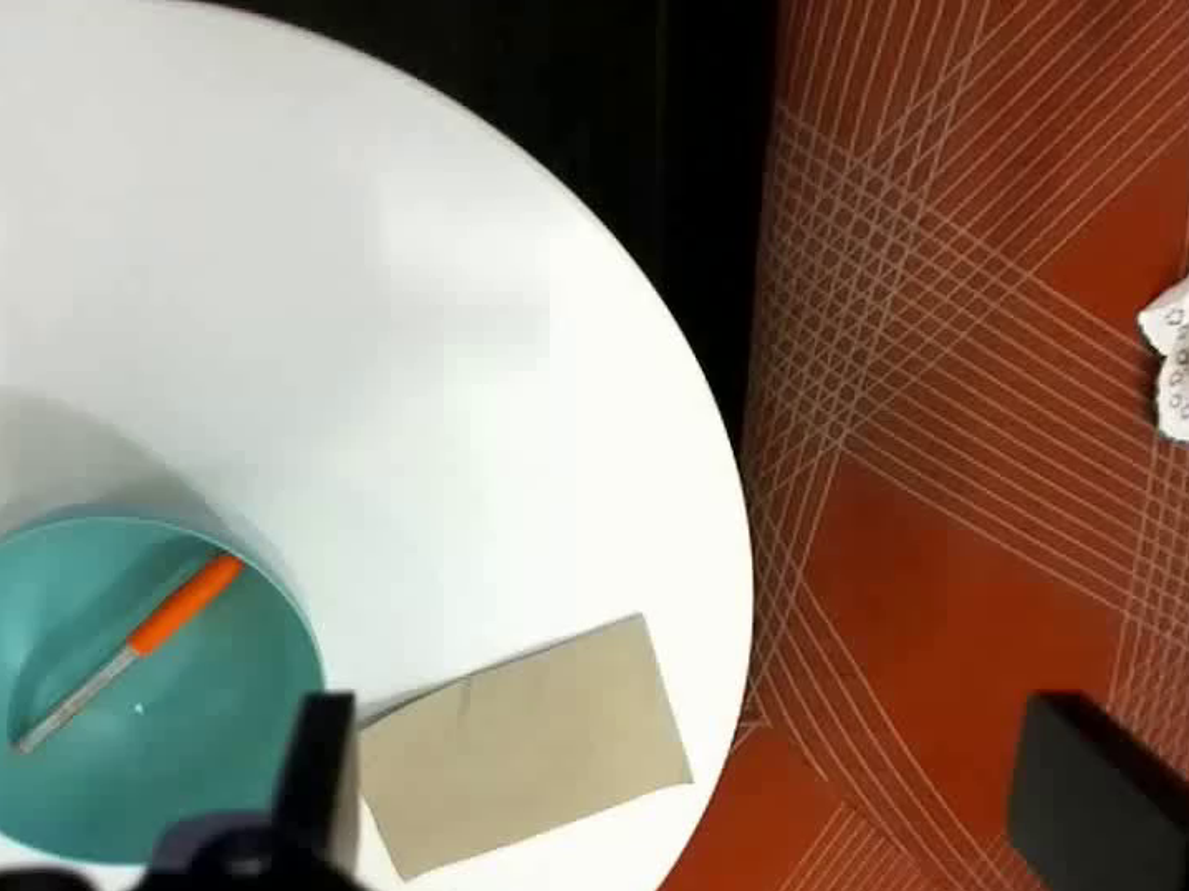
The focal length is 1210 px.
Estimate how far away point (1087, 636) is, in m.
0.973
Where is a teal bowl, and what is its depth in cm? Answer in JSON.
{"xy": [168, 756], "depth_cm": 58.4}
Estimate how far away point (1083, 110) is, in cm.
79.4
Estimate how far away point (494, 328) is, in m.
0.531
